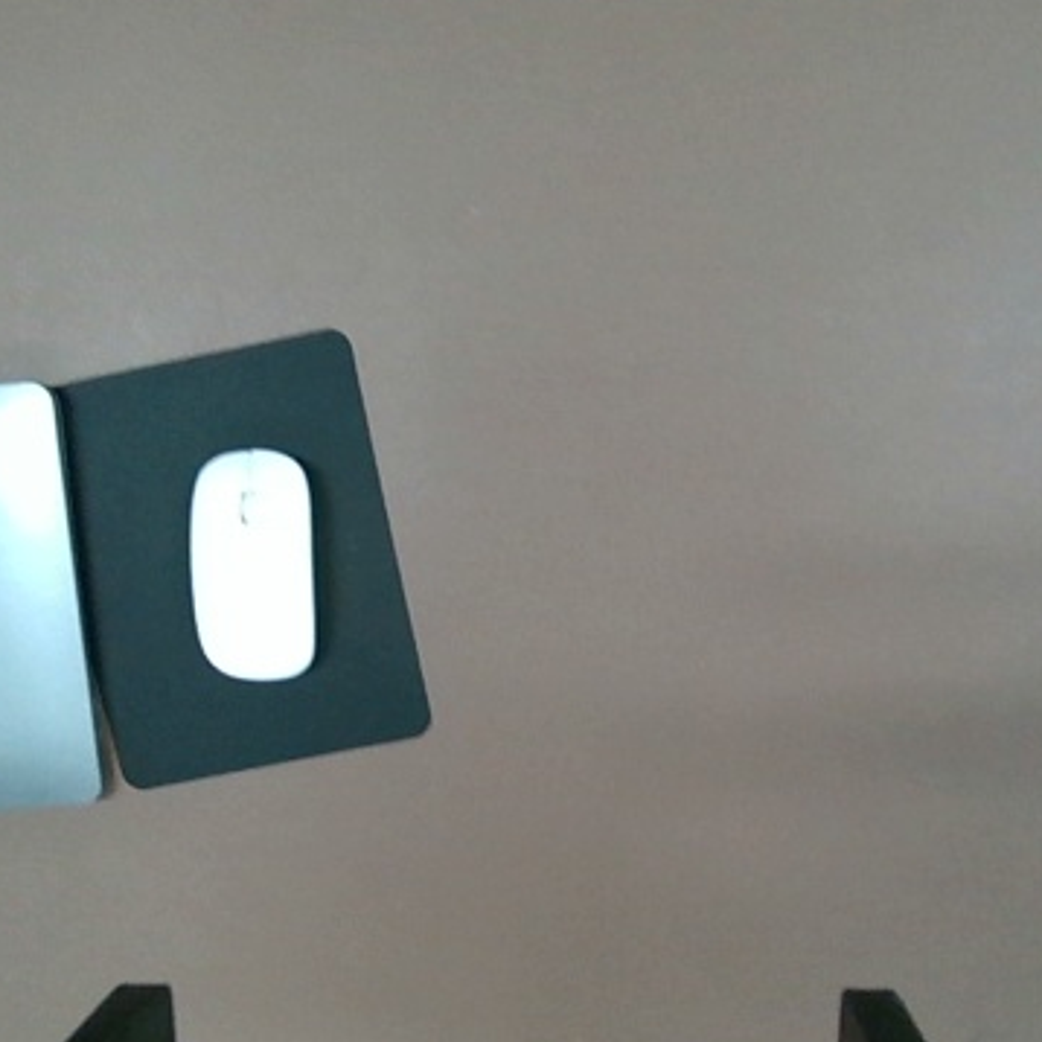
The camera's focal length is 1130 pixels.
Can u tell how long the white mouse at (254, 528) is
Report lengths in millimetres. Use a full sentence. Taking its longest dimension, the white mouse at (254, 528) measures about 113 millimetres.
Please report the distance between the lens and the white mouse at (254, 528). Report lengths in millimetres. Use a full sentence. Relative to the camera, the white mouse at (254, 528) sits at a depth of 543 millimetres.
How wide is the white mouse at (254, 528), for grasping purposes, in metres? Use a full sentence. The width across the white mouse at (254, 528) works out to 0.058 metres.
